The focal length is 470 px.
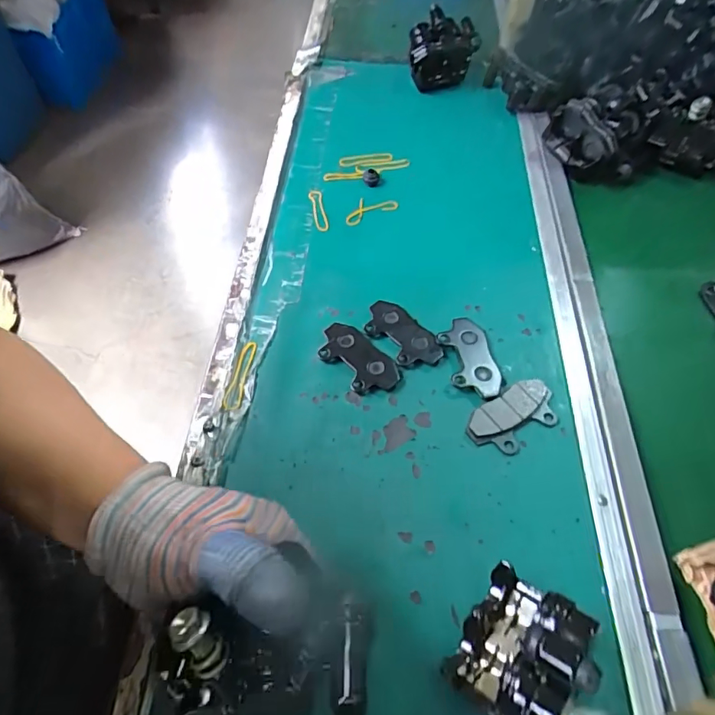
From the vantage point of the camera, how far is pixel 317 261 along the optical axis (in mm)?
443

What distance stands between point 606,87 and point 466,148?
0.16m

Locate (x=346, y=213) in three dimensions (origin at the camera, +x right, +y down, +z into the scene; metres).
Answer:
(-0.011, -0.146, 0.478)

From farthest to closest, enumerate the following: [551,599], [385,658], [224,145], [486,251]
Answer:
[224,145]
[486,251]
[385,658]
[551,599]

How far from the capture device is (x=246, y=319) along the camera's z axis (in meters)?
0.40

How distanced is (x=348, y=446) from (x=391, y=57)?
592 mm

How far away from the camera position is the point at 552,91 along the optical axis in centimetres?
55.6

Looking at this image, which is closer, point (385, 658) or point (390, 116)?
point (385, 658)

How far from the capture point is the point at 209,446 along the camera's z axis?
0.33 meters

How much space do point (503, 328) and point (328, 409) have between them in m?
0.16

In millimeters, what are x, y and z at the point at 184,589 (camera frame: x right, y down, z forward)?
(-74, 99, 201)

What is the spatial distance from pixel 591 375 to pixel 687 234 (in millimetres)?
204

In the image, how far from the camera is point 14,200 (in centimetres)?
141.9

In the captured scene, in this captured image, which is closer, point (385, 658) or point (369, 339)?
point (385, 658)

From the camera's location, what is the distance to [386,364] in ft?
1.22

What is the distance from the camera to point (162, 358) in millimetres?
1290

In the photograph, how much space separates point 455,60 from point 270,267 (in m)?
0.39

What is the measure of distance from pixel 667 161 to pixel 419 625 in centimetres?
54.4

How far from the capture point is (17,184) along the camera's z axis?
1.45 metres

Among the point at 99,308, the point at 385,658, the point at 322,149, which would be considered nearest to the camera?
the point at 385,658

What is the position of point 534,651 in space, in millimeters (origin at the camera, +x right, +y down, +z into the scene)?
(79, 131, 210)

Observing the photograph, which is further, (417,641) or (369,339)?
(369,339)

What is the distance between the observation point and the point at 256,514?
0.23 m
